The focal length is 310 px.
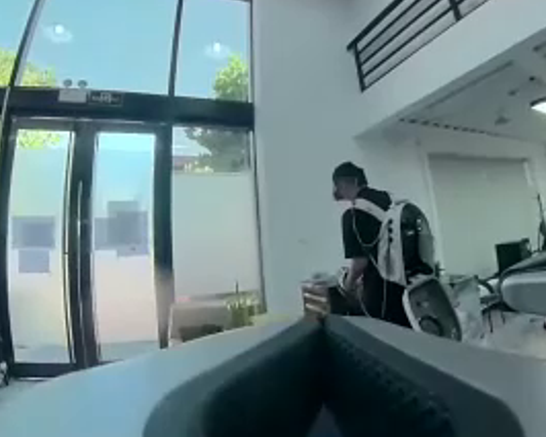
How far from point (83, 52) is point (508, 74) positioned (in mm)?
5369

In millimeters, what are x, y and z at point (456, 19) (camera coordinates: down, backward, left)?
(-2136, -2539, -1955)

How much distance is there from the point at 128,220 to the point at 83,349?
5.020 ft

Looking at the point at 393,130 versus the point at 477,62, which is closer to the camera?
the point at 477,62

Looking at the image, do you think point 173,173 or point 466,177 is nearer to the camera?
point 173,173

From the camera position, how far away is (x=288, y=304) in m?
3.83

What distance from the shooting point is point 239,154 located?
12.966 feet

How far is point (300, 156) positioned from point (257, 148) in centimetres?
58.7

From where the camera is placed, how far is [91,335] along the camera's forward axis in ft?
10.67

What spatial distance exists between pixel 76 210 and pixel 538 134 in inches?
322.12

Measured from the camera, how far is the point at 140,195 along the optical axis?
352.9 centimetres

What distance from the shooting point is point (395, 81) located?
3.46 metres

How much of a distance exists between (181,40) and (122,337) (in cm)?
384.3

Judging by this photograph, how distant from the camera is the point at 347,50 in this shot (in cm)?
437.1

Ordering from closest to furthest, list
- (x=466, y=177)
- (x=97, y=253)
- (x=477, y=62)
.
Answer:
1. (x=477, y=62)
2. (x=97, y=253)
3. (x=466, y=177)

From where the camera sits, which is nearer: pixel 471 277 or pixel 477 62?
pixel 477 62

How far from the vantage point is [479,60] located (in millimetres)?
2373

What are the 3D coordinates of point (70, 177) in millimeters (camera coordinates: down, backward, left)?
(-401, -3291, 2312)

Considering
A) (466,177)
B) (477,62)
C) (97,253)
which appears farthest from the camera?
(466,177)

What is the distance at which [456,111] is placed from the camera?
405.5cm

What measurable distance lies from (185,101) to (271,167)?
138.3cm

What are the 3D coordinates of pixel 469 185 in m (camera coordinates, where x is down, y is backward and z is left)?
(-0.533, -5.057, -3.647)

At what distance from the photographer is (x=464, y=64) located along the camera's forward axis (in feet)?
8.28
